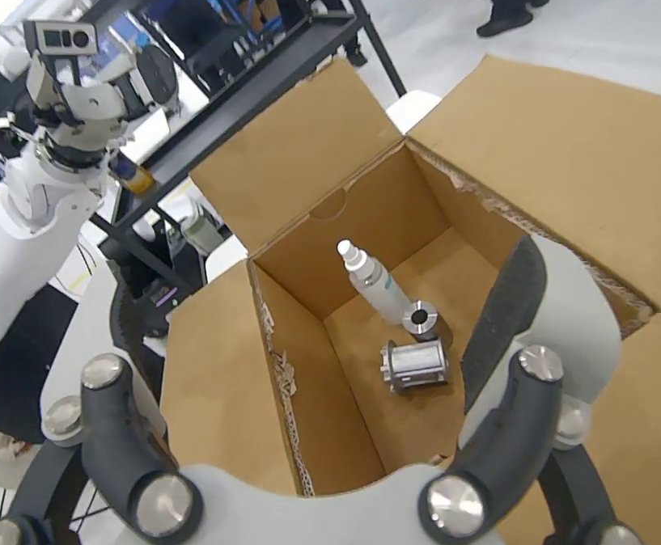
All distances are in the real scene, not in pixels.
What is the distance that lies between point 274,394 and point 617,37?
74.63 inches

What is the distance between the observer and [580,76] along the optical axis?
308 mm

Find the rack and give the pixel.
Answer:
(268, 62)

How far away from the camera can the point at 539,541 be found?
0.181m

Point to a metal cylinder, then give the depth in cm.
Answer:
[419,365], 39.6 cm

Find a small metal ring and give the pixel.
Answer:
(424, 318)

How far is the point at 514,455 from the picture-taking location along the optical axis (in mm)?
70

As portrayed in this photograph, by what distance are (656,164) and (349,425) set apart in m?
0.331

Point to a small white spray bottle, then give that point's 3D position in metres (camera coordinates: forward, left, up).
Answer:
(368, 280), at (0.422, -0.037, -0.014)

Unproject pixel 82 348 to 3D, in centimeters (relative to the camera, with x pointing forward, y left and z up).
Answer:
(9.0, 5.6, -1.8)

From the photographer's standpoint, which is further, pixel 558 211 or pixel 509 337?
pixel 558 211

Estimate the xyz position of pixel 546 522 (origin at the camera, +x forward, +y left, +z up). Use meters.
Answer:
(0.184, -0.096, -0.113)

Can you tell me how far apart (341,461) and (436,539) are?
0.975 feet

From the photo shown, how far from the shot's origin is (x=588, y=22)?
1.533 metres

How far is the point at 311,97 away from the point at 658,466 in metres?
0.403

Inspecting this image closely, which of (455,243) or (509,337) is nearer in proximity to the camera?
(509,337)

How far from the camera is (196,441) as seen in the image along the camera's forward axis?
1.076 ft

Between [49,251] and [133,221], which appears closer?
[49,251]

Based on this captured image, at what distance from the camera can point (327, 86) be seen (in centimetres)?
41.4

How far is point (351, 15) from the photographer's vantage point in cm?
80.5

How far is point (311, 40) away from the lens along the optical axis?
2.901 ft
